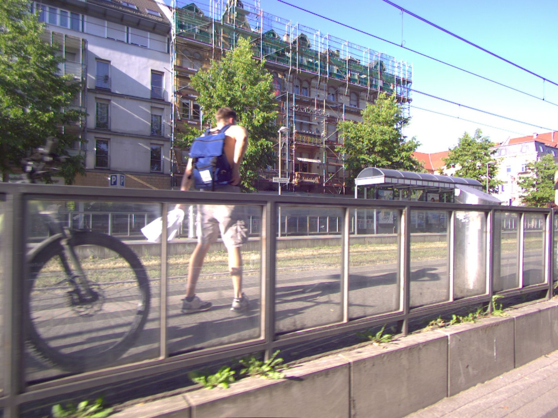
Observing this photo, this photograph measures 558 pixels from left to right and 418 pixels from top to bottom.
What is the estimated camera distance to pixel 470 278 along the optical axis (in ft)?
12.4

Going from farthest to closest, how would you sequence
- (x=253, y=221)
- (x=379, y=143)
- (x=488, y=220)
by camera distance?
(x=379, y=143) > (x=488, y=220) > (x=253, y=221)

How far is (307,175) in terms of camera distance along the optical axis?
3316cm

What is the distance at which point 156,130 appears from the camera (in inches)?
1040

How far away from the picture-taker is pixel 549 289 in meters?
3.98

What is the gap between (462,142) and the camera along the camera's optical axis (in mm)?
41731

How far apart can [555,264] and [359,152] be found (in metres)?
27.7

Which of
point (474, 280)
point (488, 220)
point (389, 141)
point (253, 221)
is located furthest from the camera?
point (389, 141)

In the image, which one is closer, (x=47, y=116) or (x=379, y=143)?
(x=47, y=116)

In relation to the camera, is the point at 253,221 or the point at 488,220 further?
the point at 488,220

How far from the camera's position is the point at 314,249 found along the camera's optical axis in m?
10.7

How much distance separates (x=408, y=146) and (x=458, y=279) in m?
30.5

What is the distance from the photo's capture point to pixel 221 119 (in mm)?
2908

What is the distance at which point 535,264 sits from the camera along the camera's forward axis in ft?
12.9

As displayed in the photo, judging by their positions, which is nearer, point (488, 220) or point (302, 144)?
point (488, 220)

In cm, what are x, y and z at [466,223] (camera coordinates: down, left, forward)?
(15, -201, 380)

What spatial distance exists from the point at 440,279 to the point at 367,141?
27455 millimetres

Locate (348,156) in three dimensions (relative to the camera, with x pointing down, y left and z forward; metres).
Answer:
(-5.02, -6.86, 34.32)

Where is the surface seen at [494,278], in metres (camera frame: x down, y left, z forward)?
(0.67, -2.12, 3.51)

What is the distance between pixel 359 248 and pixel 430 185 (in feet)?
38.2

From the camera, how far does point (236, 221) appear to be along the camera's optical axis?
2.91 m

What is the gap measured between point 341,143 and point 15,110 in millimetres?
24705

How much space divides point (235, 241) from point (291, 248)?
8023 millimetres
